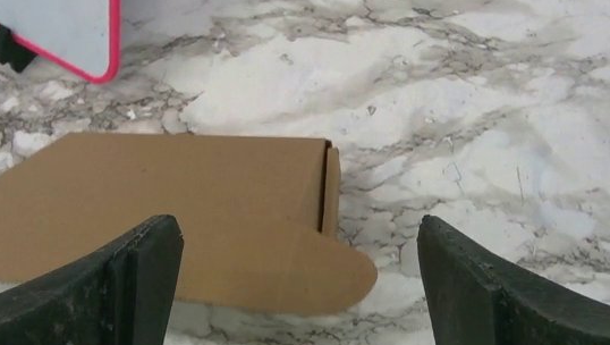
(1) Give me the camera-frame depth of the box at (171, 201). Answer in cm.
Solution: 24.3 cm
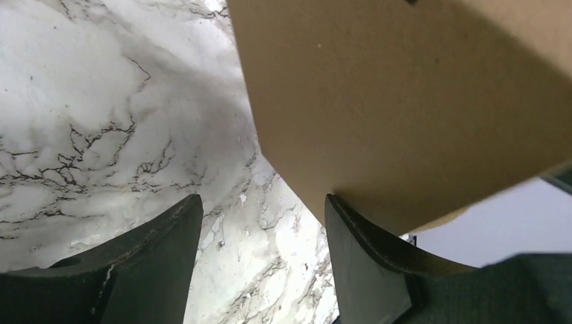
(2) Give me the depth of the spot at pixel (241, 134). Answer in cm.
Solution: 23.1 cm
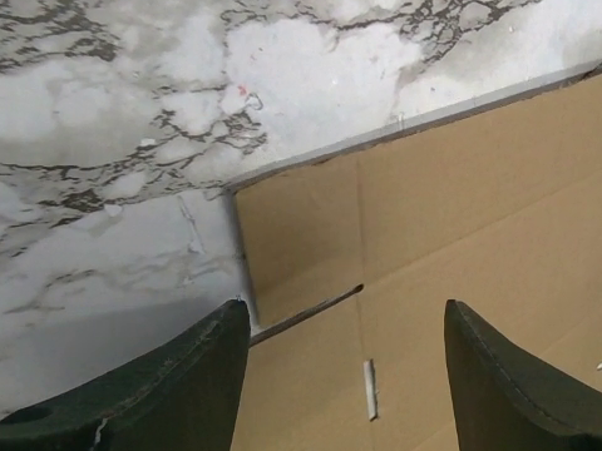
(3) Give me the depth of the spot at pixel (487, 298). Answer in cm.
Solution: 22.1 cm
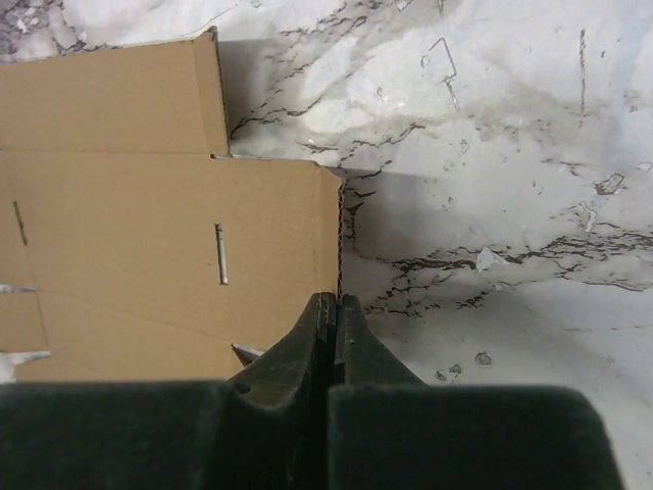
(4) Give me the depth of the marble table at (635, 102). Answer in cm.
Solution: 11.7 cm
